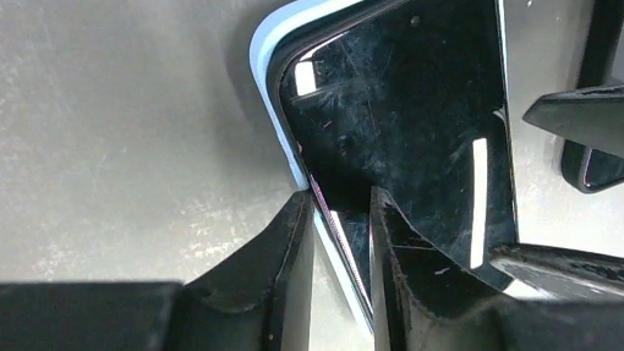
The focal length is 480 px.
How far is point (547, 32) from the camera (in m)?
0.171
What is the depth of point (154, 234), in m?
0.145
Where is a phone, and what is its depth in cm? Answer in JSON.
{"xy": [382, 83], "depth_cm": 13.1}
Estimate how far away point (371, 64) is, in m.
0.127
